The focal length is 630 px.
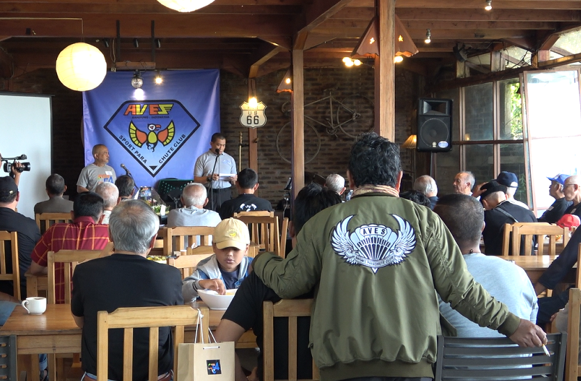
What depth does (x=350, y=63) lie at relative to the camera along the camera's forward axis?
28.7 ft

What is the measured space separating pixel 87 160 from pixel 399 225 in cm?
798

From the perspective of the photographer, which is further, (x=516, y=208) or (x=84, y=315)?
(x=516, y=208)

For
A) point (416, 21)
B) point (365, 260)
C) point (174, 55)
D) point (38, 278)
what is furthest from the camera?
point (174, 55)

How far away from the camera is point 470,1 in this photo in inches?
288

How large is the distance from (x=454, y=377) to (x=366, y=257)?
0.48 m

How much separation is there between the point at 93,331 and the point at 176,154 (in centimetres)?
750

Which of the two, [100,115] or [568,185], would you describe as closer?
[568,185]

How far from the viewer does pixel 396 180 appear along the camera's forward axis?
6.88 feet

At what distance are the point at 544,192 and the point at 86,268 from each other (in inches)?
305

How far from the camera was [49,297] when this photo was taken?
308 cm

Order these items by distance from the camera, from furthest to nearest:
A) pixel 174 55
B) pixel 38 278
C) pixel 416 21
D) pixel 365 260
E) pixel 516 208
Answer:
1. pixel 174 55
2. pixel 416 21
3. pixel 516 208
4. pixel 38 278
5. pixel 365 260

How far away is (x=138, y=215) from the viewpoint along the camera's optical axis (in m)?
2.36

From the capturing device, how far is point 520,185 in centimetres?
927

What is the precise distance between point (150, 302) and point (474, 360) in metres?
1.08

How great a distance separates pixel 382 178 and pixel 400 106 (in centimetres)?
998

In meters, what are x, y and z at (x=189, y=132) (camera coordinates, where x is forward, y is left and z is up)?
(9.57, 1.53, 0.87)

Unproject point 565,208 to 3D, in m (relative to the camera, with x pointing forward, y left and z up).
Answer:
(5.89, -2.55, -0.17)

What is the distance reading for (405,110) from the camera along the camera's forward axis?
11821 millimetres

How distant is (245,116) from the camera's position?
975 cm

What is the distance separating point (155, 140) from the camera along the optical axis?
376 inches

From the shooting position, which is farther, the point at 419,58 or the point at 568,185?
the point at 419,58

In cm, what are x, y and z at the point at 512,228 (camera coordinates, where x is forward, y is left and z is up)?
(455, -159, -27)
